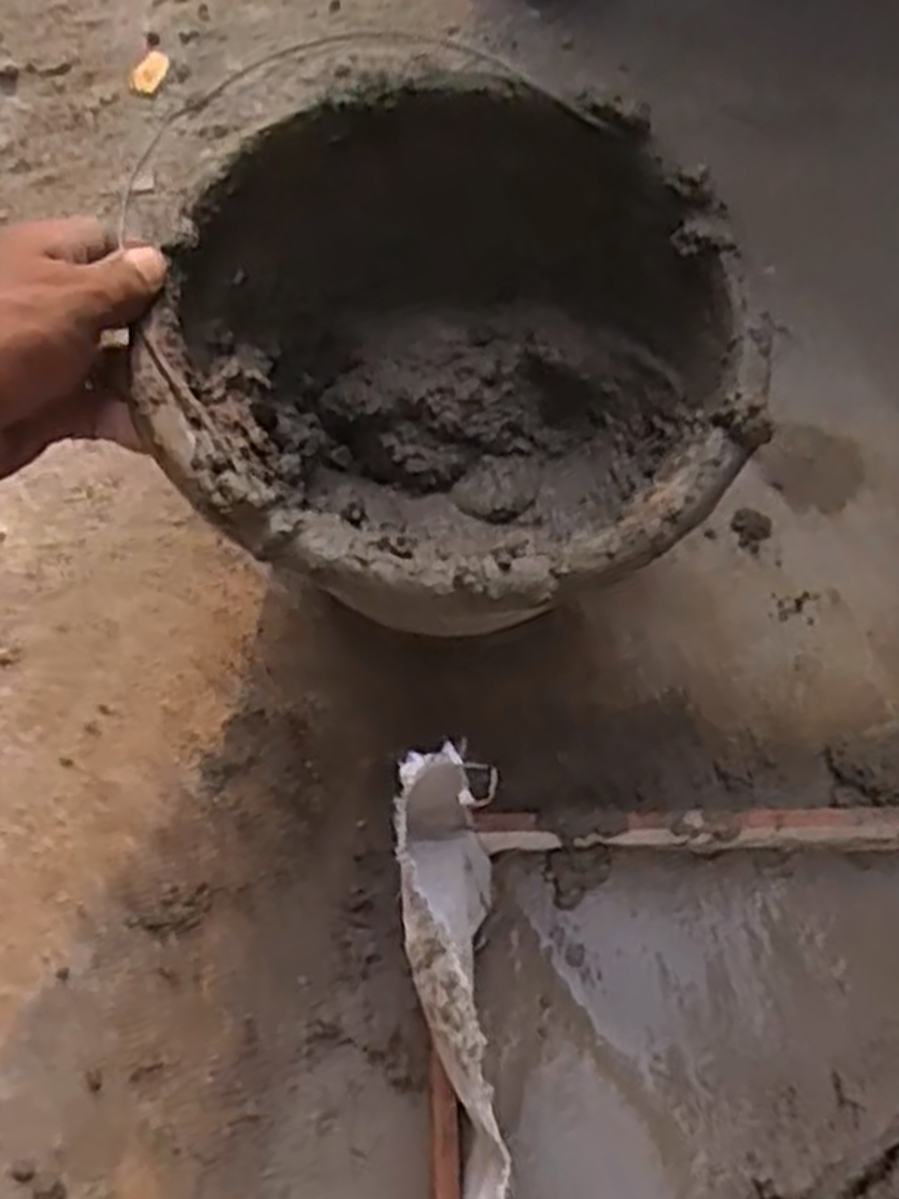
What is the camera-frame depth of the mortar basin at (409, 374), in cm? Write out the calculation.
Opposite edges: (128, 350), (770, 346)
Actual size across the line of sight ≈ 27.4 cm
Apparent size = √((770 − 128)² + (350 − 346)²) = 642 px
Focal length ≈ 1090 px
Distance = focal length × actual size / apparent size = 1090 × 27.4 / 642 = 46.5 cm
